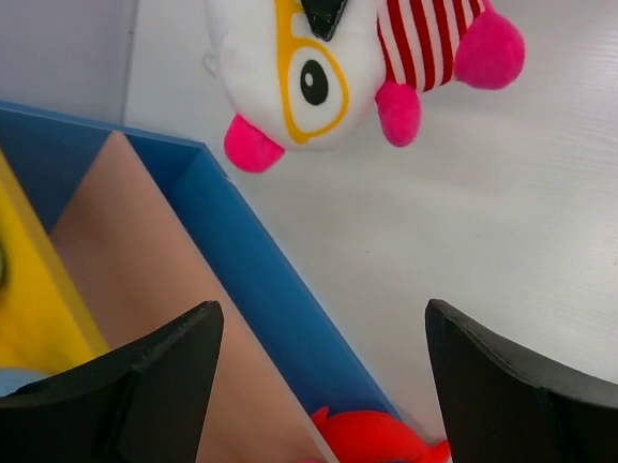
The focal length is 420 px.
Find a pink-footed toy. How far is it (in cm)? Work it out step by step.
Pixel: (436, 42)
Edges: (387, 73), (519, 73)
Size in pixels = 519 - 387 = 132 px
Actual size ≈ 7.8 cm
Depth = focal length * actual size / size in pixels = 420 * 7.8 / 132 = 24.8 cm
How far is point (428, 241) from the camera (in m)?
0.427
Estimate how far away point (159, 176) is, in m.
0.537
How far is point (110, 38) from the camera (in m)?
0.600
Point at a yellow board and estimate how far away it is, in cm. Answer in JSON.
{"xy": [36, 326], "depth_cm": 28.5}
